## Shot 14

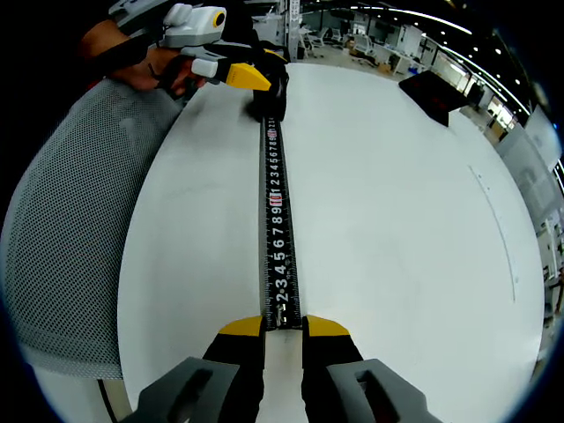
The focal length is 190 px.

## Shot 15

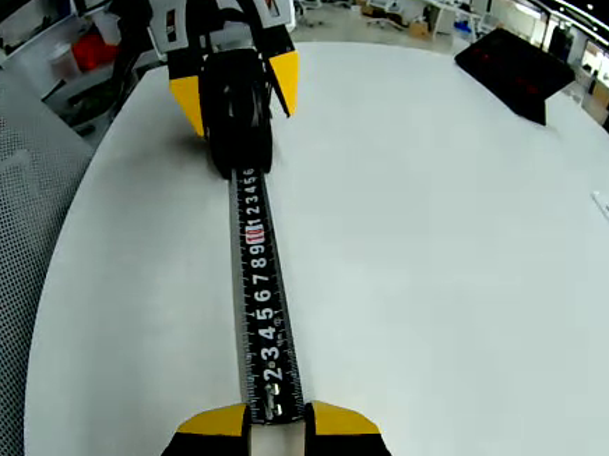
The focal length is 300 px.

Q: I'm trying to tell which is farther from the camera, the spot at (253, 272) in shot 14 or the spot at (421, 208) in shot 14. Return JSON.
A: {"value": "spot at (421, 208) in shot 14"}
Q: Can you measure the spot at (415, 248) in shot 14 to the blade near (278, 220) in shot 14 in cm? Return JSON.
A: {"value_cm": 13.8}
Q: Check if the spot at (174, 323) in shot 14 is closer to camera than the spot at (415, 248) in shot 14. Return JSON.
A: {"value": true}
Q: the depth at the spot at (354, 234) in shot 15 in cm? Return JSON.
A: {"value_cm": 18.7}
